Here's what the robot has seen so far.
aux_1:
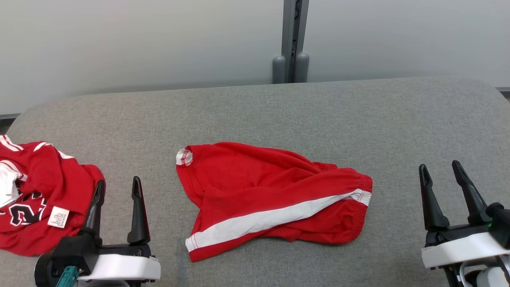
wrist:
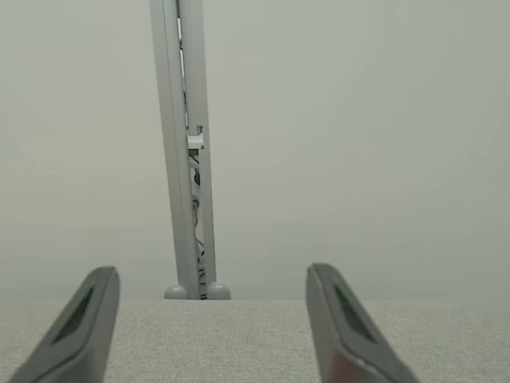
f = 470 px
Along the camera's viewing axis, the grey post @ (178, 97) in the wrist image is 67.8 centimetres out.
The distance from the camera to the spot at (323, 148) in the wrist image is 70.3 centimetres.
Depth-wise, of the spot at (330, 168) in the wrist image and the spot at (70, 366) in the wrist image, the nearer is the spot at (70, 366) in the wrist image.
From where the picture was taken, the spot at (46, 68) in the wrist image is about 65.4 centimetres away.
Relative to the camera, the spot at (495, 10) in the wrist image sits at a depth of 64.5 centimetres.
